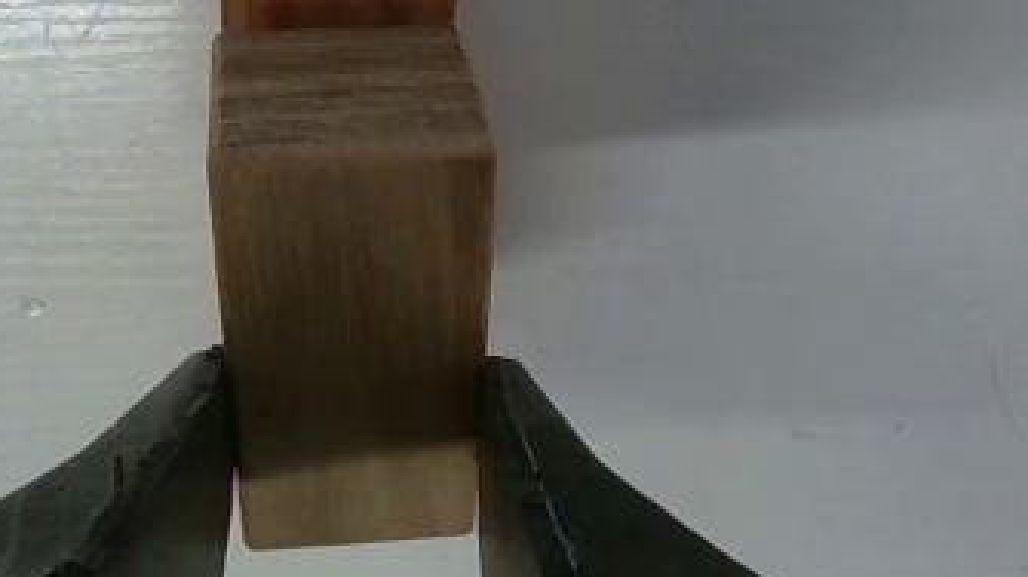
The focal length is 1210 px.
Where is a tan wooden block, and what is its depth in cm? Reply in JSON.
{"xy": [351, 136], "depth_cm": 12.9}
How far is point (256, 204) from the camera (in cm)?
12.9
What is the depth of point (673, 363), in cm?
20.4
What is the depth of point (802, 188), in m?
0.186
